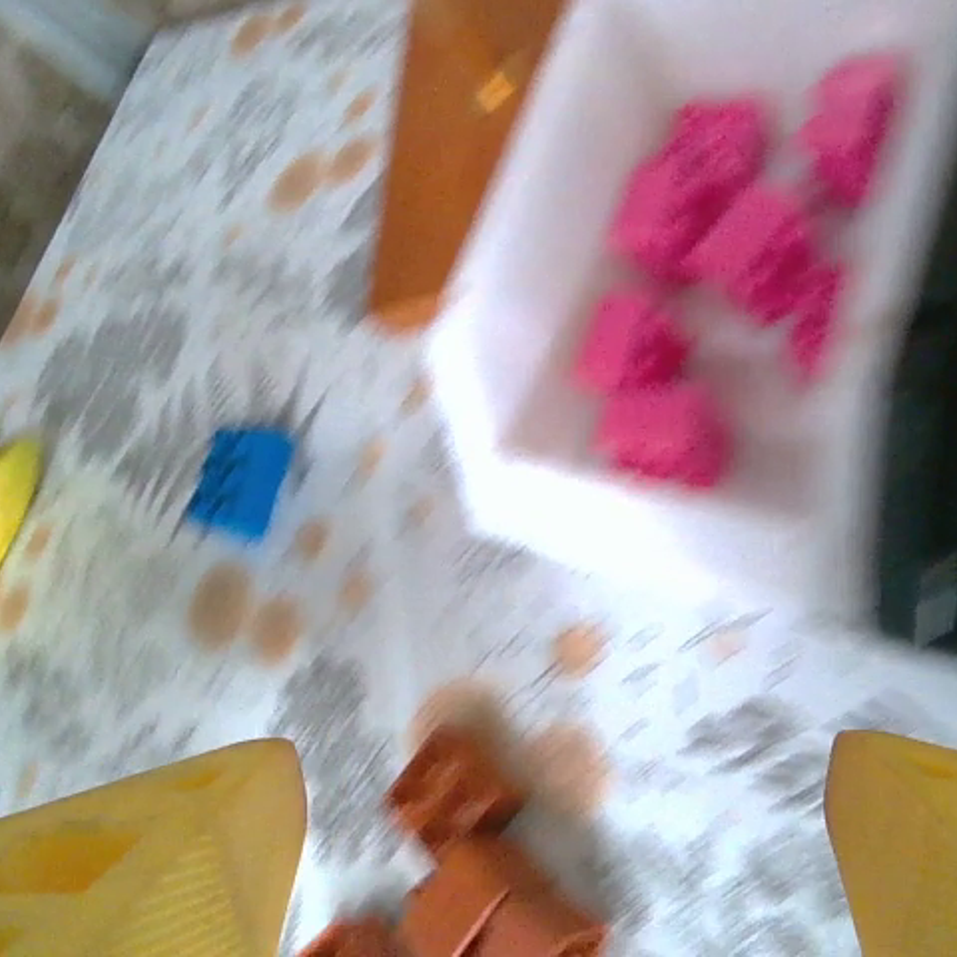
I'm wondering whether the orange-brown lego at pixel (451, 796) is less wide than 70 millimeters. (Y/N)
Y
From this photo, how wide is the blue lego at pixel (246, 467)? Tell me briefly.
roughly 35 millimeters
Which of these two is further from the camera: the blue lego at pixel (246, 467), the orange-brown lego at pixel (451, 796)? Answer in a sentence.
The farther one is the blue lego.
